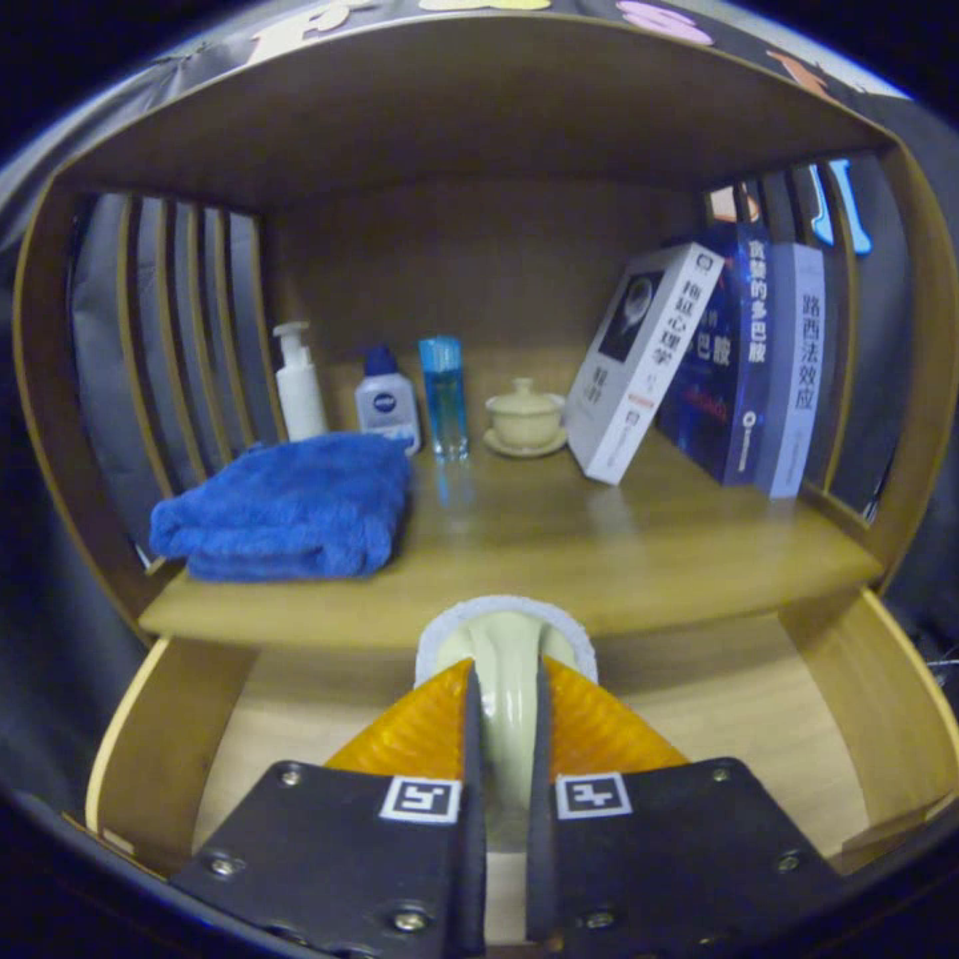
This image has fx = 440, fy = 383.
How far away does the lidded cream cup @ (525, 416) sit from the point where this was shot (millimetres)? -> About 403 mm from the camera.
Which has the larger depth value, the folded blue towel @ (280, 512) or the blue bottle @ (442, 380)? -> It's the blue bottle.
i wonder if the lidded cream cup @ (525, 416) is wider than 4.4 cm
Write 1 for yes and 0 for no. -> 1
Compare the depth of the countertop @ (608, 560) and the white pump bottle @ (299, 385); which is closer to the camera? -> Closer: the countertop
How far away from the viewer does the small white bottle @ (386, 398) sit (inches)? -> Approximately 16.6 in.
